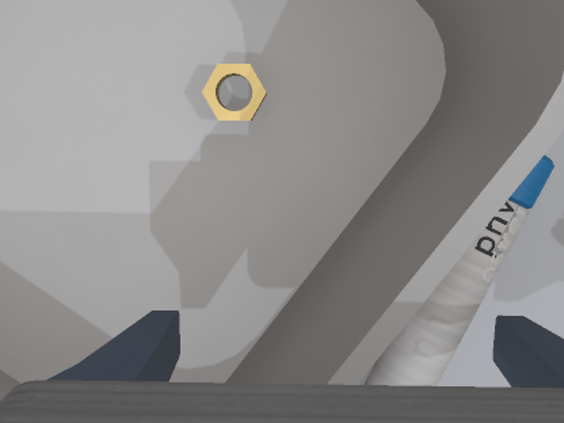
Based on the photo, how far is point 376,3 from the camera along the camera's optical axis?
13.6 cm

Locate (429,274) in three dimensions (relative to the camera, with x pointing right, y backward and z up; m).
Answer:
(0.021, -0.083, -0.009)

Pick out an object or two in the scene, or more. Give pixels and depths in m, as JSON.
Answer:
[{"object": "bin", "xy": [144, 199], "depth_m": 0.144}, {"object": "marker", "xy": [457, 296], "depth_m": 0.134}, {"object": "nut", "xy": [216, 84], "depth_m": 0.133}]

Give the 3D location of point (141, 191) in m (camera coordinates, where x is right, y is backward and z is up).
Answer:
(-0.035, -0.144, 0.005)

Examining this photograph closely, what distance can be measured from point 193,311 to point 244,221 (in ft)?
0.088

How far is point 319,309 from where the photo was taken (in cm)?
11.6

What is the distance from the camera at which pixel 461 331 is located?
0.450ft

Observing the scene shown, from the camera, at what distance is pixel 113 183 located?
143 millimetres

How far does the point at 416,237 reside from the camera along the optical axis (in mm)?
92

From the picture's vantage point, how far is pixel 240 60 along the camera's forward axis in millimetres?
139

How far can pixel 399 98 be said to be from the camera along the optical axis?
0.140 metres

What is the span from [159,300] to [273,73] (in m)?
0.064

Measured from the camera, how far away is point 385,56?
138mm
